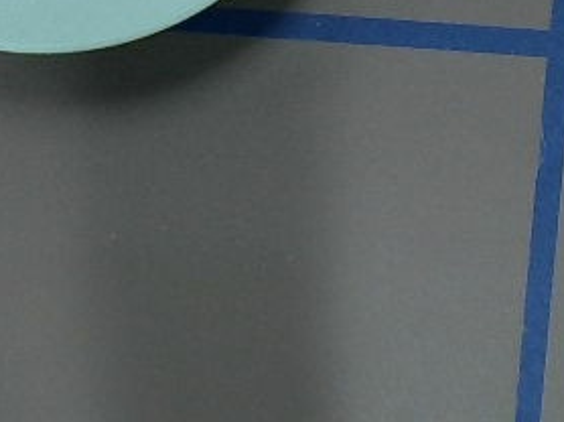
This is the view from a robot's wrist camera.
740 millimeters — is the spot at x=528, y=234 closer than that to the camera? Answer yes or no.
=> yes
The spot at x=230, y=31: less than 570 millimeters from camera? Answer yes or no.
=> yes
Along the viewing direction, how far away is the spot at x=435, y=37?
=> approximately 352 millimeters
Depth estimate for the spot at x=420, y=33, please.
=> approximately 353 millimeters
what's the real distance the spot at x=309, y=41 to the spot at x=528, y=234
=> approximately 112 millimeters
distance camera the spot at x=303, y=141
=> approximately 364 millimeters
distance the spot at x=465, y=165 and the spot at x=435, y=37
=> approximately 50 millimeters
